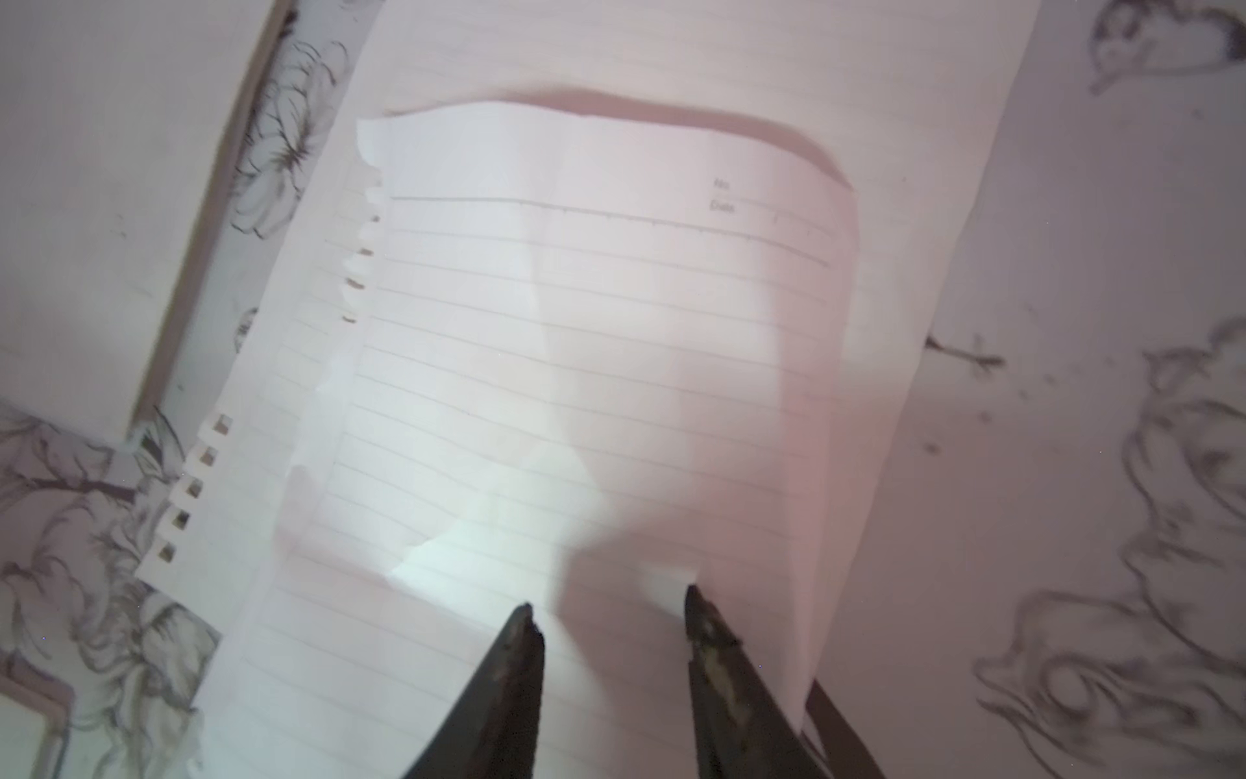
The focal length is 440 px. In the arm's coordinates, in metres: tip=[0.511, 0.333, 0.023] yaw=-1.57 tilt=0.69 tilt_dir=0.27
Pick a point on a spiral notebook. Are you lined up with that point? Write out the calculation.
Spiral notebook: pixel (564, 393)
Where the gripper would land, going straight down: (621, 621)
Gap right in the image ≈ -0.014 m
Gap up in the image ≈ 0.050 m
Image right, in the arm's axes = (cos(yaw), sin(yaw)) = (cos(-1.57), sin(-1.57)) = (0.001, -1.000)
Image up, in the arm's axes = (-sin(yaw), cos(yaw)) = (1.000, 0.001)
Move = gap right × image right + gap up × image up = -0.014 × (0.001, -1.000) + 0.050 × (1.000, 0.001) = (0.050, 0.014) m
Goal = tip + move = (0.511, 0.333) + (0.050, 0.014) = (0.561, 0.347) m
Length of the move = √(0.050² + 0.014²) = 0.052 m
Lined up (within 0.02 m)? 0.052 ≥ 0.02, so no
